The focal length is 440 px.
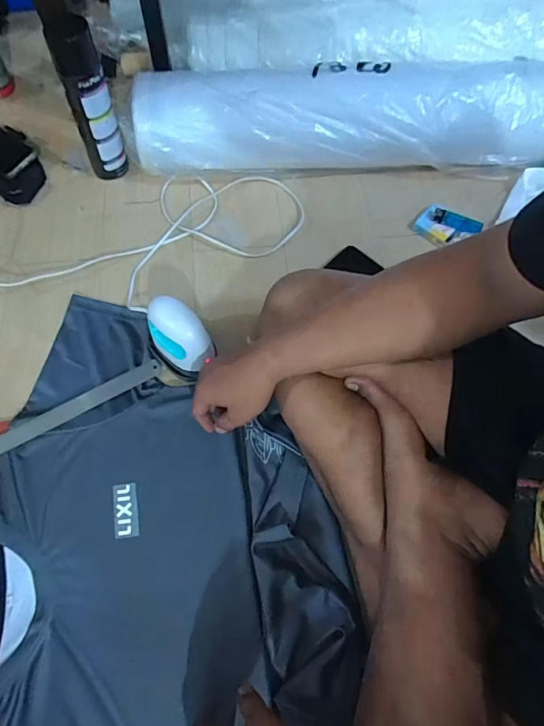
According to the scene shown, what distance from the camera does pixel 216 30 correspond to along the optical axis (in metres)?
0.758

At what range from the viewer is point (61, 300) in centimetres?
66.0

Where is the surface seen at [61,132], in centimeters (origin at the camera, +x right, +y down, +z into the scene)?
(-40.7, -44.0, 80.8)

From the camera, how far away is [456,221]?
752mm

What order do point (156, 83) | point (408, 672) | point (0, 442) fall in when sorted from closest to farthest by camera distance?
1. point (408, 672)
2. point (0, 442)
3. point (156, 83)

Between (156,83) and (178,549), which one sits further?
(156,83)

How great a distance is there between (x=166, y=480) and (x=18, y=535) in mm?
192

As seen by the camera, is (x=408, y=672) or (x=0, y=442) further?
(x=0, y=442)

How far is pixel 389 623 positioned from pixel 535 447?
0.701 feet

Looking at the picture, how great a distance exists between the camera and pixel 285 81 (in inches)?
27.10

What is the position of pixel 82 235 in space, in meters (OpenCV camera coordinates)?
(-0.338, -0.225, 0.747)

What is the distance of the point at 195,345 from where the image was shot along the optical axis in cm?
54.6

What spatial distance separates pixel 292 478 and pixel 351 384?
151mm

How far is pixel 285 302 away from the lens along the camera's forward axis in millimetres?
530

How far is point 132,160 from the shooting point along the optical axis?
76.5 cm

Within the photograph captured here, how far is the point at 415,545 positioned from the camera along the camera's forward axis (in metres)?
0.466

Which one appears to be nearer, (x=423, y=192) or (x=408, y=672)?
(x=408, y=672)

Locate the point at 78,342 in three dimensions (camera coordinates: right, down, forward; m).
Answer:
(-0.295, -0.030, 0.636)

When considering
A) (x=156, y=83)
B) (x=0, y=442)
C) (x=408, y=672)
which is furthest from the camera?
(x=156, y=83)

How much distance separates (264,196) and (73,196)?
34.0cm

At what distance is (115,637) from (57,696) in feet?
0.260

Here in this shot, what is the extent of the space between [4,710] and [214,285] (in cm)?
59.4

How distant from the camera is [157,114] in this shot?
2.227 ft
